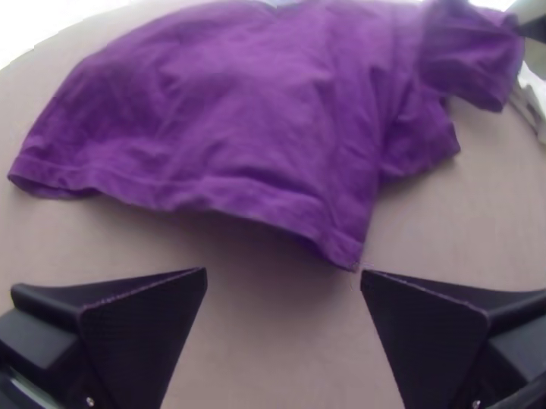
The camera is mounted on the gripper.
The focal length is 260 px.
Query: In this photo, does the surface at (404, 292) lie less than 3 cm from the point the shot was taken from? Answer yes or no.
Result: No
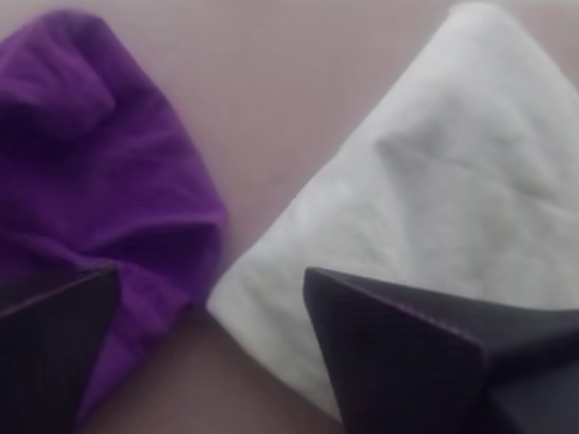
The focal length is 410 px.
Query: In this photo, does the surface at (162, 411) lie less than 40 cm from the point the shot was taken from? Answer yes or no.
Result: Yes
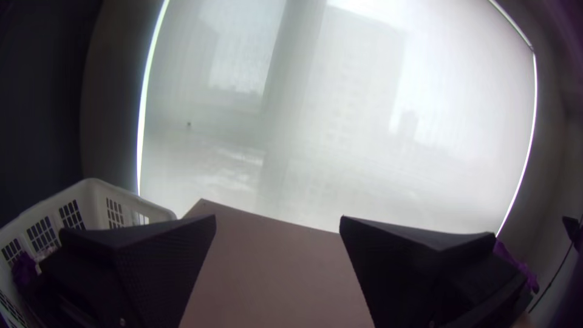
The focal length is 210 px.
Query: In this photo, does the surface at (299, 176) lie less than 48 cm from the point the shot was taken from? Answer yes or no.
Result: No
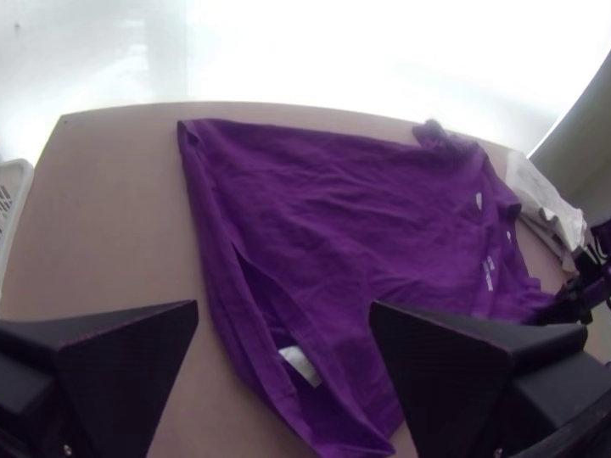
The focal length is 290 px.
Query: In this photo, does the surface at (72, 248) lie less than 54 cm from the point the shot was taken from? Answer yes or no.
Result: Yes
